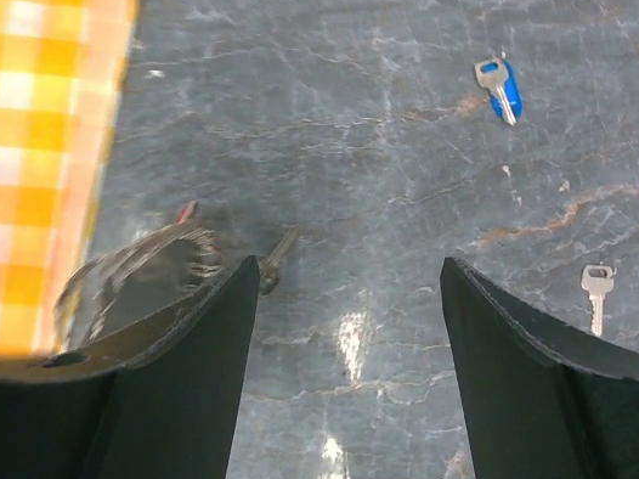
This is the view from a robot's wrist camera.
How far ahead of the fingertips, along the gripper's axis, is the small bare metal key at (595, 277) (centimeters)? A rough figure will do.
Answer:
about 10 centimeters
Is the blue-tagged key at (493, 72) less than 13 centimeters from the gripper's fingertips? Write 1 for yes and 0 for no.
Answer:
0
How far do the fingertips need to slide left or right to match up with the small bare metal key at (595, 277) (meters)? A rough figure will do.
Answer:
right: 0.18 meters
